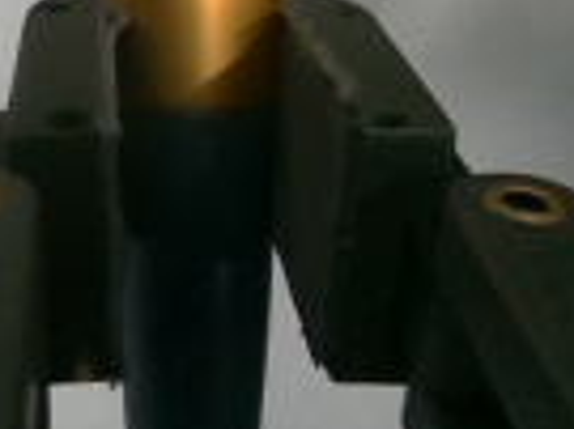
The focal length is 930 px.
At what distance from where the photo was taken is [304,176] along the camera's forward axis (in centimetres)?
8.8

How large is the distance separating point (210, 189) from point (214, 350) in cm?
1.8

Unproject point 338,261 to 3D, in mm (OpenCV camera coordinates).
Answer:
(4, 4, 82)

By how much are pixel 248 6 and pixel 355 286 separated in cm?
2.8

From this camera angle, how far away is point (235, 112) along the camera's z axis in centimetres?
9.0

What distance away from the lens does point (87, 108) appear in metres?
0.07

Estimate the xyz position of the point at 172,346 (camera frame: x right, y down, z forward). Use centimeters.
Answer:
(-1.2, 1.4, 9.7)

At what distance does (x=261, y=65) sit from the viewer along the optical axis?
0.292 feet

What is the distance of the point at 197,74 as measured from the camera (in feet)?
0.29

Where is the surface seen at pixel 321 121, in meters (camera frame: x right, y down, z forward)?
(0.003, -0.008, 0.083)

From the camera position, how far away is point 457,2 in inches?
11.11

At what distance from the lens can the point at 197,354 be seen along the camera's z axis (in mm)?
98

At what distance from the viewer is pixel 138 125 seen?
89 millimetres

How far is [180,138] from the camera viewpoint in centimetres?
8.9
